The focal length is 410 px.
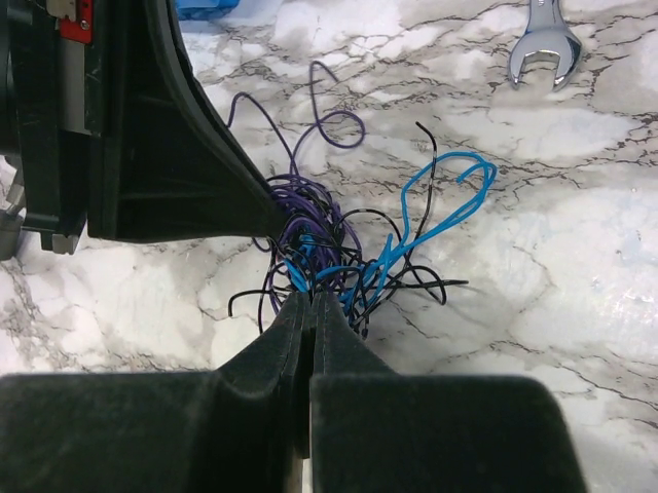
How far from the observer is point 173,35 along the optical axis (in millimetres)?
136

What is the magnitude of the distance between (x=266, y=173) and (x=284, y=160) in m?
0.01

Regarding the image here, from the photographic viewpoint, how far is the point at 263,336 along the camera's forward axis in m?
0.10

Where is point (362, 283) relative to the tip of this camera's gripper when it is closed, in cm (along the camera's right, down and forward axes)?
(2.0, -0.4, 3.1)

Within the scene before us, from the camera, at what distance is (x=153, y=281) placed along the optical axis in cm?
27.4

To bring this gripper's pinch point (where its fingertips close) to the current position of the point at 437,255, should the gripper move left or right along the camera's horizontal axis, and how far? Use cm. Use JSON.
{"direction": "right", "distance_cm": 5.5}

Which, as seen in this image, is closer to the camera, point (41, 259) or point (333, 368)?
point (333, 368)

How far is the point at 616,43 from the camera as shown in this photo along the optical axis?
6.67 inches

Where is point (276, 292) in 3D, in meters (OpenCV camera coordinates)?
(-0.030, 0.024, 0.220)

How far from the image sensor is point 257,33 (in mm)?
276

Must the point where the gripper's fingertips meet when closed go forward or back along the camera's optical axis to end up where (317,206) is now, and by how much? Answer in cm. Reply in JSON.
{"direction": "forward", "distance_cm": 5.4}

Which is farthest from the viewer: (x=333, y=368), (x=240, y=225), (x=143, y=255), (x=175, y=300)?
(x=143, y=255)

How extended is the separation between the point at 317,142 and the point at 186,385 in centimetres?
21.3

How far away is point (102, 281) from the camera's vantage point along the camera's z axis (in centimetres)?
30.1

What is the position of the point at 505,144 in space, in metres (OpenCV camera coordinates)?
(0.079, -0.048, 0.183)

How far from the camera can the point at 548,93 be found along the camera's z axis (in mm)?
178

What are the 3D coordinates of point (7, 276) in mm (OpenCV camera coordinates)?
(-299, 26, 368)

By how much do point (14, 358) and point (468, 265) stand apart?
1.222 feet

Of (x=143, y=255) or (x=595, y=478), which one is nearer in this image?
(x=595, y=478)

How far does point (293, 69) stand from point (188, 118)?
0.427 feet

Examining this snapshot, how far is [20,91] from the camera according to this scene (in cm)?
11.3

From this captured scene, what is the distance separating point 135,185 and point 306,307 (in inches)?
3.48

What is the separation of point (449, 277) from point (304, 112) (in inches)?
5.18

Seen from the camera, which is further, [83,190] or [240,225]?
[240,225]

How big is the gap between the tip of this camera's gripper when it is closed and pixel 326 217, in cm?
6.5

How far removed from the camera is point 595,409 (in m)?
0.15

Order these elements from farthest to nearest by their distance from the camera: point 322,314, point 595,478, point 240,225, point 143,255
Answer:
1. point 143,255
2. point 240,225
3. point 595,478
4. point 322,314
